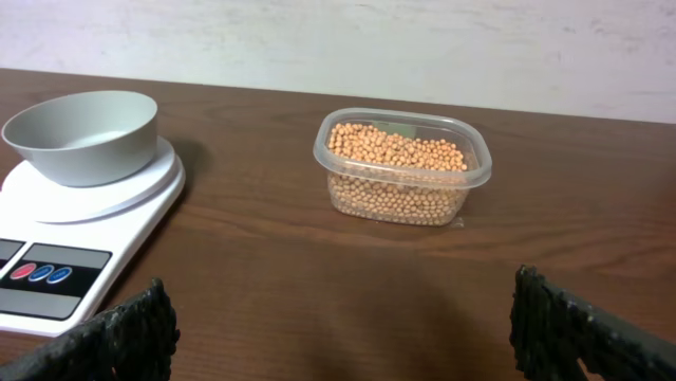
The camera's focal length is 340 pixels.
<question>How far in front of the end effector tip, along its axis, is the scale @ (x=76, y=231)? (in millimetres)</question>
<answer>167 millimetres</answer>
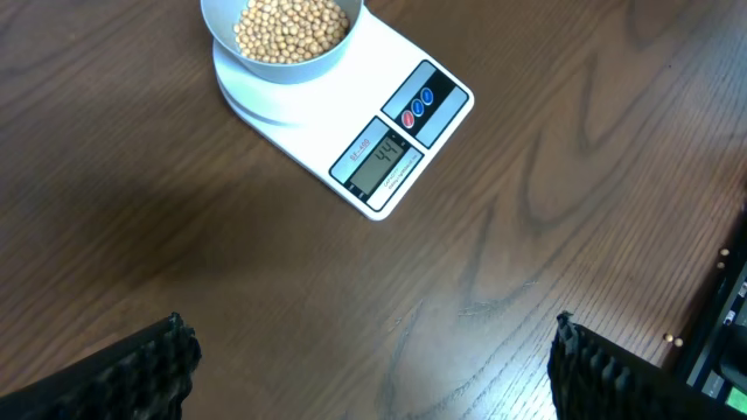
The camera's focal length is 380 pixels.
<question>How far in front of the end effector tip, along its axis, is the bowl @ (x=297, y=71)? (in millimetres)</question>
<answer>235 millimetres</answer>
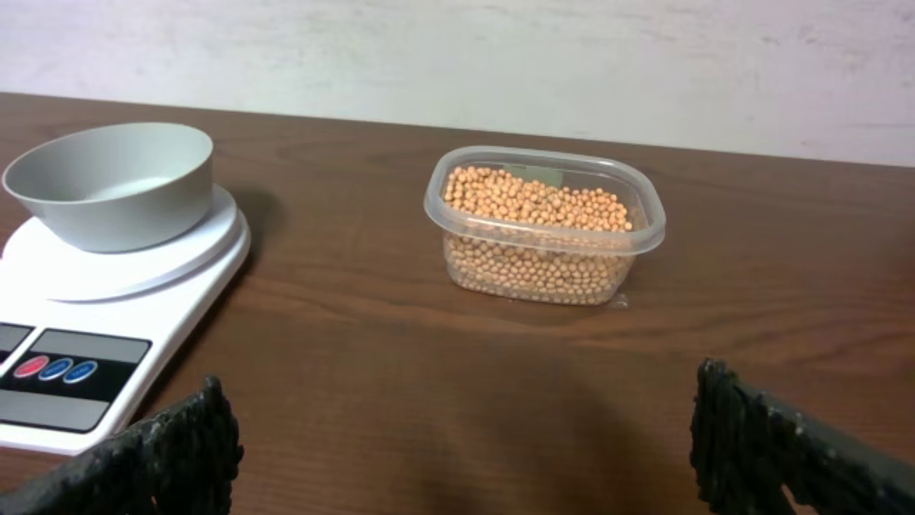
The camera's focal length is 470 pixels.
<question>How far in front of the end effector tip, along its axis, is the empty-looking bowl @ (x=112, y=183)? (in millimetres)</question>
<answer>270 millimetres</answer>
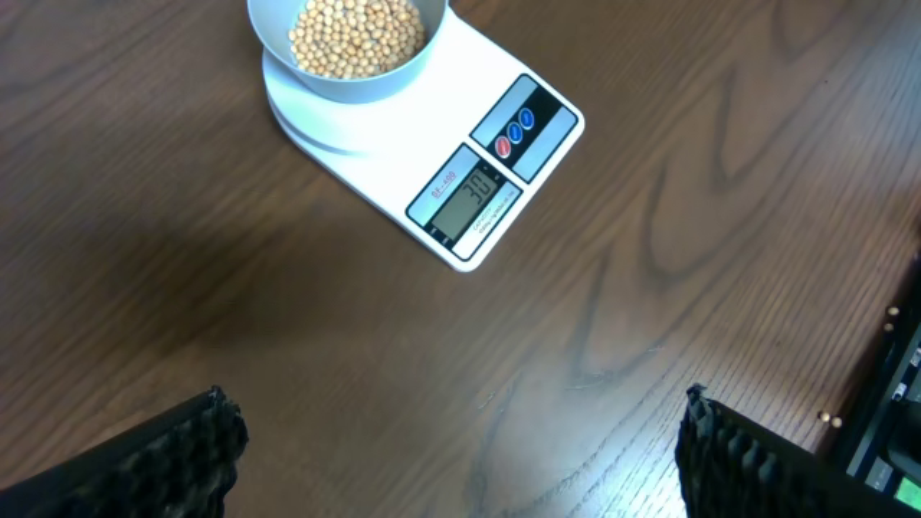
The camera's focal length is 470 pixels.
<question>How far in front of the end effector tip, along its axis, is the scale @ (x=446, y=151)? (in millimetres)</question>
<answer>259 millimetres</answer>
